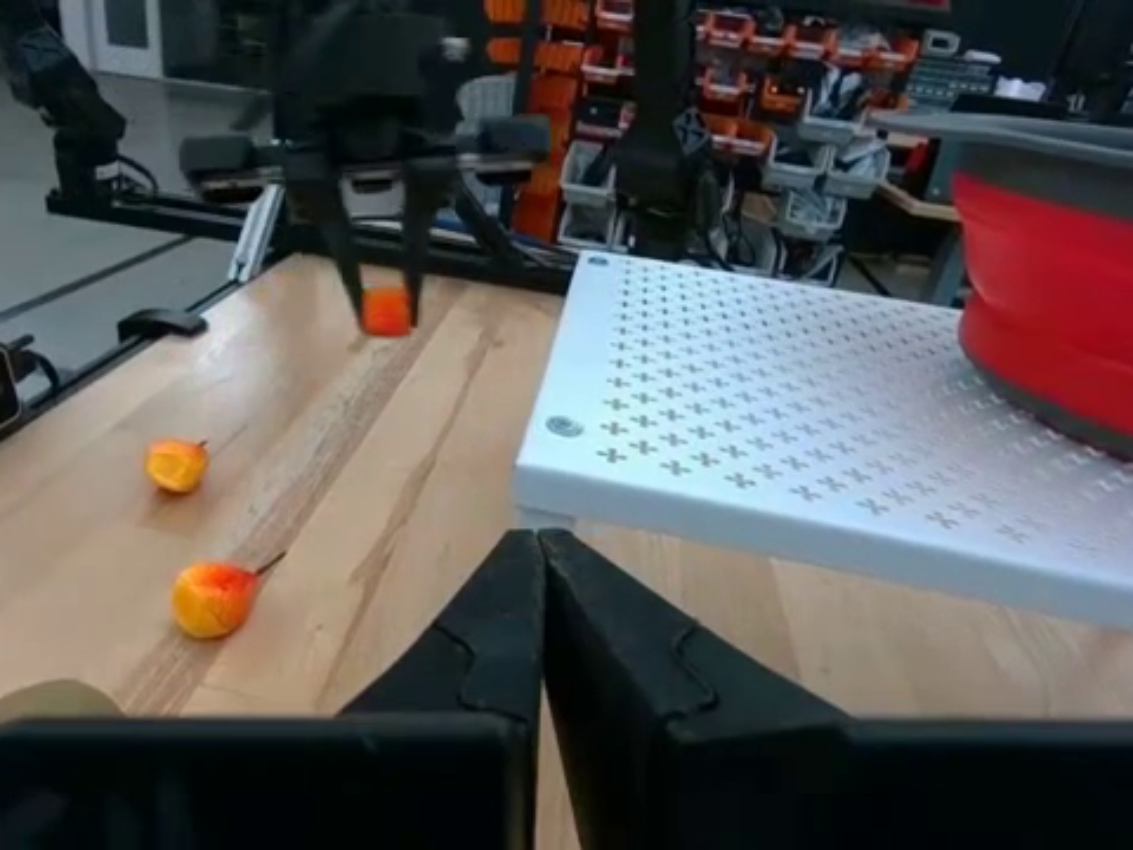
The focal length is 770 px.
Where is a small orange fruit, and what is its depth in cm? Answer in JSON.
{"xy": [175, 456], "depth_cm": 38.4}
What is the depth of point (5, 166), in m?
4.268
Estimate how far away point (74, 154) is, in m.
0.798
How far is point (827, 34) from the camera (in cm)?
214.9
